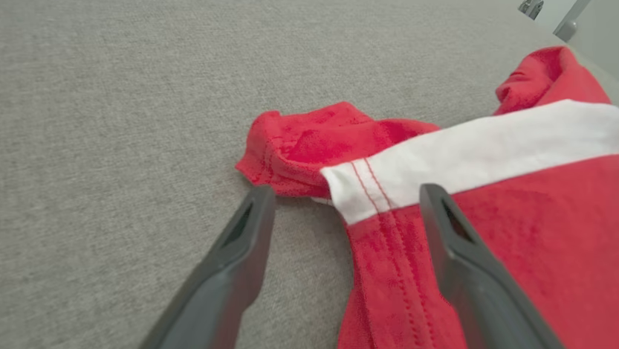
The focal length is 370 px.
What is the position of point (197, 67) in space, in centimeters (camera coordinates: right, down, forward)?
(-6.1, -5.8, 20.3)

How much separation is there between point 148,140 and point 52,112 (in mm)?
42

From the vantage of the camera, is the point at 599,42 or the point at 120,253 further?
the point at 599,42

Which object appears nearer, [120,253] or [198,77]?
[120,253]

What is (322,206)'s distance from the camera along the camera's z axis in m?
0.165

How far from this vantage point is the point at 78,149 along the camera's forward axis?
0.516ft

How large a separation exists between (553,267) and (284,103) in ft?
0.475

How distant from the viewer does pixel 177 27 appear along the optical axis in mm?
223

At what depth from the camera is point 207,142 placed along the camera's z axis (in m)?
0.173

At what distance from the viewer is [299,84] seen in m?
0.214

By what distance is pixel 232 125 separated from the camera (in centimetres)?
18.2

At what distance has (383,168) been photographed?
0.430 ft

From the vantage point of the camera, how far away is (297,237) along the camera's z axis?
0.507 feet

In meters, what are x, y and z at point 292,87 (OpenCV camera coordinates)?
(-0.010, -0.050, 0.211)

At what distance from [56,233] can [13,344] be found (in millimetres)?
35

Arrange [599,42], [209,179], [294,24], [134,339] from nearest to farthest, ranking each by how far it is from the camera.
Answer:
[134,339], [209,179], [294,24], [599,42]

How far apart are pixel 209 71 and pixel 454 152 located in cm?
13.8

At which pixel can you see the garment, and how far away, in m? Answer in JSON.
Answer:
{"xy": [519, 219], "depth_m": 0.126}
